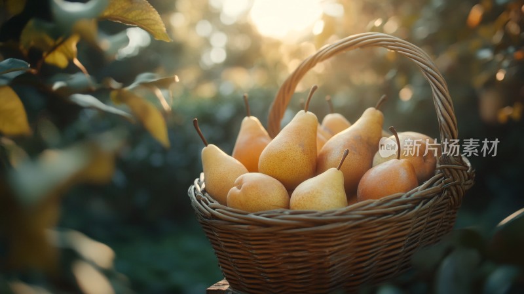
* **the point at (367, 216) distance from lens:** 65.2 centimeters
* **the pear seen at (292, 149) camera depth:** 77.1 centimeters
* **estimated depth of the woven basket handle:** 78.4 centimeters
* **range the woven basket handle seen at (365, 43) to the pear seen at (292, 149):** 17.1 centimeters
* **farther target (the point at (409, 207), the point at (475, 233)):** The point at (409, 207)
